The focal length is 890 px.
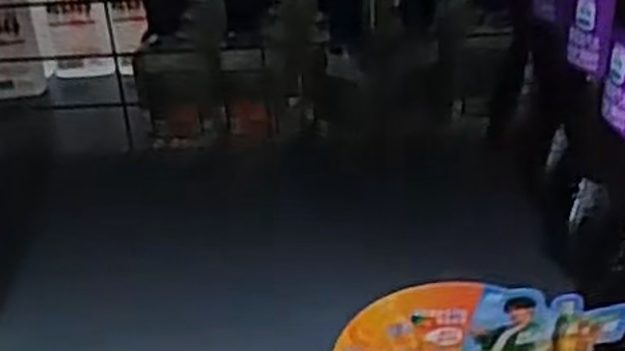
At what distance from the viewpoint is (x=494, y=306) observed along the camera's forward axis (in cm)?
39.4

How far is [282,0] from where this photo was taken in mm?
743

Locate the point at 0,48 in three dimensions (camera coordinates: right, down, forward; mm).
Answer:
(-292, -119, 822)

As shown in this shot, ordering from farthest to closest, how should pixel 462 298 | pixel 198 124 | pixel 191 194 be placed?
1. pixel 191 194
2. pixel 198 124
3. pixel 462 298

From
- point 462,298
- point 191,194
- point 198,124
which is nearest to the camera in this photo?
point 462,298

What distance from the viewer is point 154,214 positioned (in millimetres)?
948

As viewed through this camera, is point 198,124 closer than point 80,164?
Yes

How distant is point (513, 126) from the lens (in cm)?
59.8

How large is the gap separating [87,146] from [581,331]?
0.64 metres

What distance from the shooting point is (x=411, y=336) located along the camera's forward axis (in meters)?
0.41

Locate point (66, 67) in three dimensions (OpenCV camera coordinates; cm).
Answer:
(-24.3, -10.7, 86.8)

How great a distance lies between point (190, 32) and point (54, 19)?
0.725 feet

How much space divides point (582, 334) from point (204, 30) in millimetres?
386

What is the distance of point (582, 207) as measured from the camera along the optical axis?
0.49 meters

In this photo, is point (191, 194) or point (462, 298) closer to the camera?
point (462, 298)

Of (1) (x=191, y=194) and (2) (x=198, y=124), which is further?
(1) (x=191, y=194)

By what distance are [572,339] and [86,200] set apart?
2.065ft

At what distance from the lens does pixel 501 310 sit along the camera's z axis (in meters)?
0.40

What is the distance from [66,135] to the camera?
905mm

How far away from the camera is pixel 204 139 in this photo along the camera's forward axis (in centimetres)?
71.4

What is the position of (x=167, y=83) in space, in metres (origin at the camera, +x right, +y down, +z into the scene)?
(-0.114, -0.073, 0.697)

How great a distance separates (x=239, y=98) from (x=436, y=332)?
0.34m
